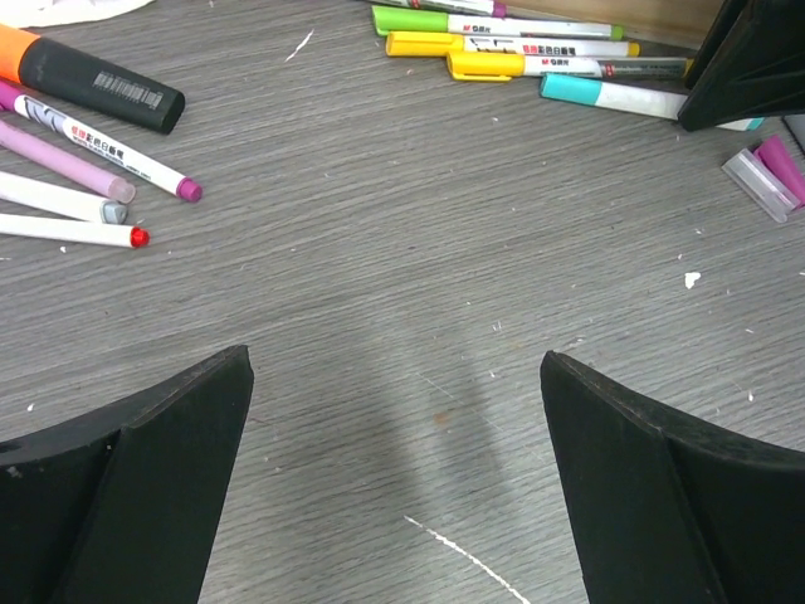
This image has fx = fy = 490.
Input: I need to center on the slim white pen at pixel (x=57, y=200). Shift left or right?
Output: Left.
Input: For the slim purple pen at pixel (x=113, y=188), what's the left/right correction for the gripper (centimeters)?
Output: Left 13.4 centimeters.
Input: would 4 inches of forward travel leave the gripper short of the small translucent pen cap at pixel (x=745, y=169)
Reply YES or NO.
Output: YES.
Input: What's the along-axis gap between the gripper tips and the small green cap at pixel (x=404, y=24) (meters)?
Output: Approximately 0.204 meters.
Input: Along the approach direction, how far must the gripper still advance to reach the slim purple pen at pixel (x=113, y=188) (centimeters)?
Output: Approximately 10.5 centimeters.
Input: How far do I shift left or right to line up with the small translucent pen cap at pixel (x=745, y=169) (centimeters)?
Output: Right 18.2 centimeters.
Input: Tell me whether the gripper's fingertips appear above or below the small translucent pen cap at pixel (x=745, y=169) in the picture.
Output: Below.
